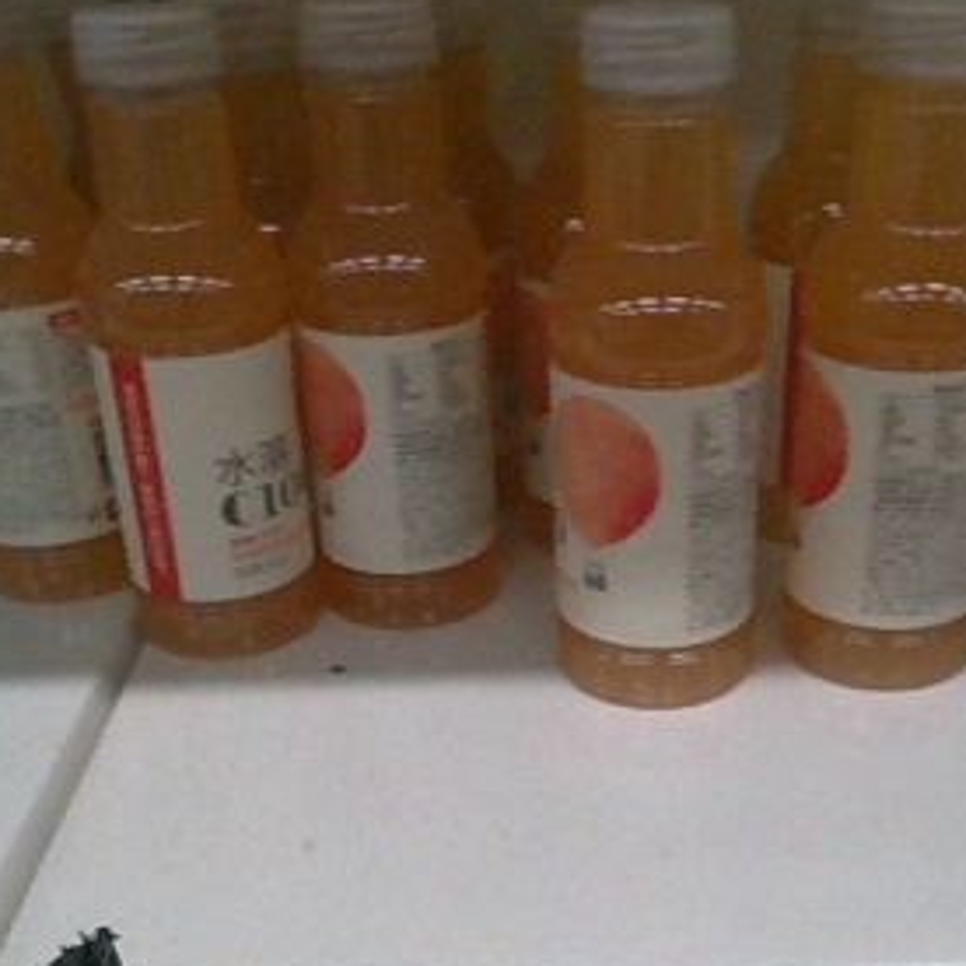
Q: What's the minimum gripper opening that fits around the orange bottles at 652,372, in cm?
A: 5.8 cm
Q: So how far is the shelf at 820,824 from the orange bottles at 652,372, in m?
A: 0.131 m
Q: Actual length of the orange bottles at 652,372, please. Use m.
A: 0.196 m
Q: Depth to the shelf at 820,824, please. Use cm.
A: 38.7 cm
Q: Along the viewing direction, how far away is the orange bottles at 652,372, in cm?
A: 38.2 cm
